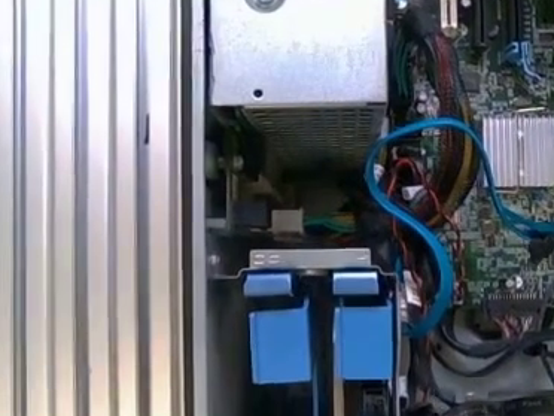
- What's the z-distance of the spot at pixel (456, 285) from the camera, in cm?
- approx. 32.8 cm
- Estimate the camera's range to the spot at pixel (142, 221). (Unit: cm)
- approx. 38.0 cm
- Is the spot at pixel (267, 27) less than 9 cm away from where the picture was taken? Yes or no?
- no
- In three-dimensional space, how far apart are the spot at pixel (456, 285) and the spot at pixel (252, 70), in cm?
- approx. 18.5 cm
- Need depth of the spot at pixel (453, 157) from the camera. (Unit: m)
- approx. 0.282 m
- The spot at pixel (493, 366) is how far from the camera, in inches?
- approx. 13.2 in
